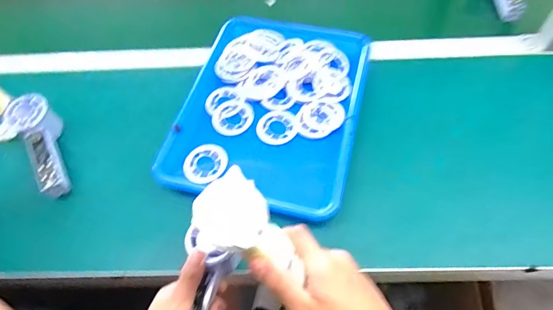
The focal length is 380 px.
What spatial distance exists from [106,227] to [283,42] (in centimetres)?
39.9

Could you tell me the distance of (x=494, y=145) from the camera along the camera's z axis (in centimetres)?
60.2

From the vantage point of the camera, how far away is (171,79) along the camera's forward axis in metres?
0.615

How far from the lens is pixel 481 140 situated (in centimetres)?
60.6

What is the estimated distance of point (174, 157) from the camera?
0.522 metres

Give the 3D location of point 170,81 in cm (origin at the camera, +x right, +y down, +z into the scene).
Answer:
(-17.4, -12.1, 61.5)

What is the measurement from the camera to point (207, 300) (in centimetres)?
40.2

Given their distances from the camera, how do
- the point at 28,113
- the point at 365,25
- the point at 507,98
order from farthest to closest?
the point at 365,25 → the point at 507,98 → the point at 28,113

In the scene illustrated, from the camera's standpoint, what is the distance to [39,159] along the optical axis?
49.8cm

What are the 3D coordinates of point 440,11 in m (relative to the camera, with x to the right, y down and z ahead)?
(0.508, -0.446, 1.161)

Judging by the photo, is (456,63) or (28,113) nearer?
(28,113)

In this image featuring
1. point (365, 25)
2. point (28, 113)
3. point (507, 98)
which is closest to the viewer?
point (28, 113)

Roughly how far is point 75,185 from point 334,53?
0.434 metres

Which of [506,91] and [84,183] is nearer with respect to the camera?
[84,183]

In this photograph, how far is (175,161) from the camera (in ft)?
1.711

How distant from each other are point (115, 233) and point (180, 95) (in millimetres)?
238

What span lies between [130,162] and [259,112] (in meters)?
0.208

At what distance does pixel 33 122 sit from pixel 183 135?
205 millimetres

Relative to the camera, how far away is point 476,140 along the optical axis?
608 mm

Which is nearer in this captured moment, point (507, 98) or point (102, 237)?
point (102, 237)

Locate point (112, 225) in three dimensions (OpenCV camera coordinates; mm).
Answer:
(-234, 101, 535)

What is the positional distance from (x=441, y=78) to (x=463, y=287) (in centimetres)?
58.1

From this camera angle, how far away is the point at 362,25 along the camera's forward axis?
144.7 cm
